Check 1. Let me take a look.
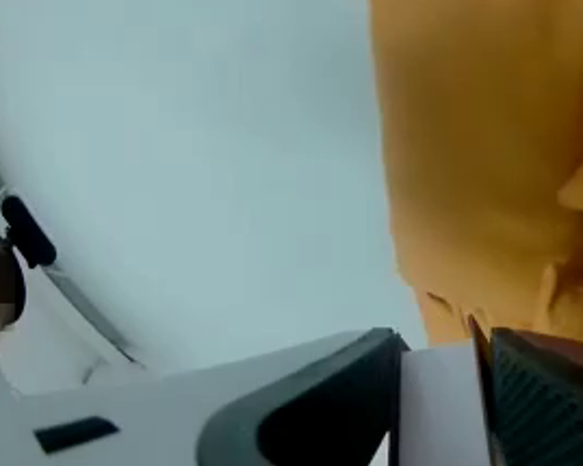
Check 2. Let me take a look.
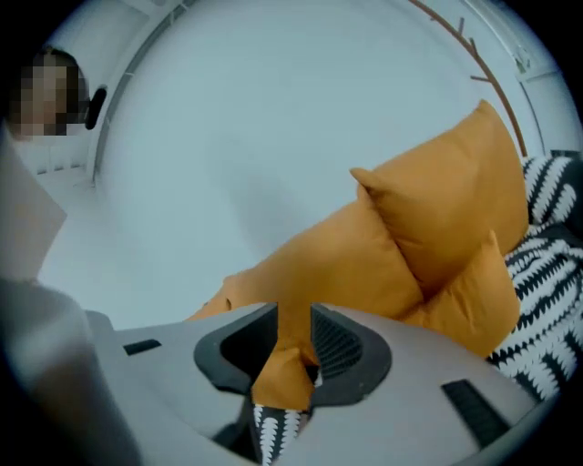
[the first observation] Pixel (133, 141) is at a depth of 0.868 metres.
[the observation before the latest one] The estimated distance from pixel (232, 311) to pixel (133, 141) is 0.688 metres.
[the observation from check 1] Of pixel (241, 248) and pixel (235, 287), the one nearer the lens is pixel (241, 248).
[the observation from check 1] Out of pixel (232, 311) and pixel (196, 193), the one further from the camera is pixel (232, 311).
